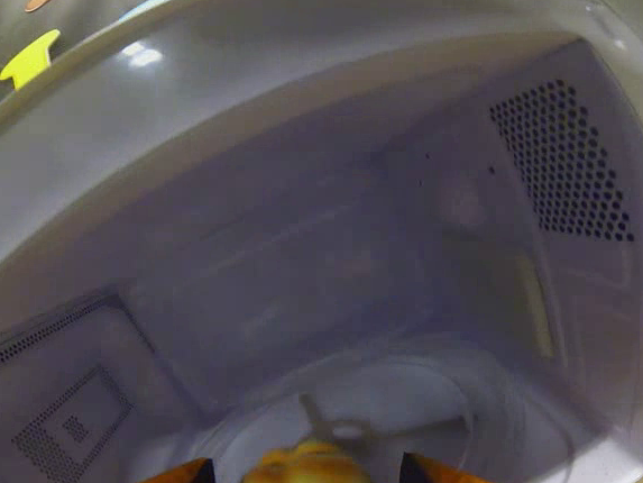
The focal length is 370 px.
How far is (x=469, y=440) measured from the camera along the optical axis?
14.5cm

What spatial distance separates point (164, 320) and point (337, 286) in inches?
5.98

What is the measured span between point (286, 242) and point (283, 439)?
0.546 feet

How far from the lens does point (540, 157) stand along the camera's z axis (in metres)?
0.110

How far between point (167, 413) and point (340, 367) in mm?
163

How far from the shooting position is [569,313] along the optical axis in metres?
0.127

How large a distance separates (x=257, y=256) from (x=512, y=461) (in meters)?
0.235

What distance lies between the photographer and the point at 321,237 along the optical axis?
0.287 meters

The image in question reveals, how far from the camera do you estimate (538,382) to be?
160mm

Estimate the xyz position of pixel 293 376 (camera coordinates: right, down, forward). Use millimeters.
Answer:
(-23, 128, 284)

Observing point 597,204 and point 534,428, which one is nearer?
point 597,204

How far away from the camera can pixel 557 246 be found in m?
0.122

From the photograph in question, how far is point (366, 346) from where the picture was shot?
0.930ft

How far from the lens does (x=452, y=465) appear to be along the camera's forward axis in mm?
134

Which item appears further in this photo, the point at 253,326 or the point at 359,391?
the point at 253,326

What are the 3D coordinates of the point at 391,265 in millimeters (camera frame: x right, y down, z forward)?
(56, 21, 294)

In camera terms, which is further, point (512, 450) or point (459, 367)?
point (459, 367)
